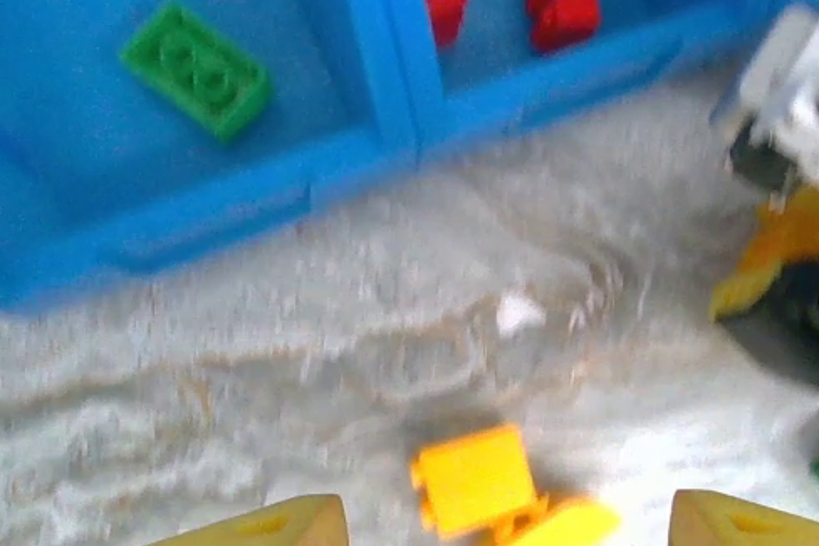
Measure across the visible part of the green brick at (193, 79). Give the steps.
Actual size ~ 3.5 cm
Edges: (173, 106), (226, 37)
Apparent size = sqrt((226 - 173)**2 + (106 - 37)**2) = 87 px
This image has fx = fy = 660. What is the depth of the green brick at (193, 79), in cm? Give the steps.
Distance = focal length * actual size / apparent size = 660 * 3.5 / 87 = 26.6 cm
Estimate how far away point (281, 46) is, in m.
0.286
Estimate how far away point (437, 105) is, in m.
0.229
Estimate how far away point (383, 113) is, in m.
0.222
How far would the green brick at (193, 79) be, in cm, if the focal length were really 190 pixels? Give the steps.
Distance = focal length * actual size / apparent size = 190 * 3.5 / 87 = 7.6 cm
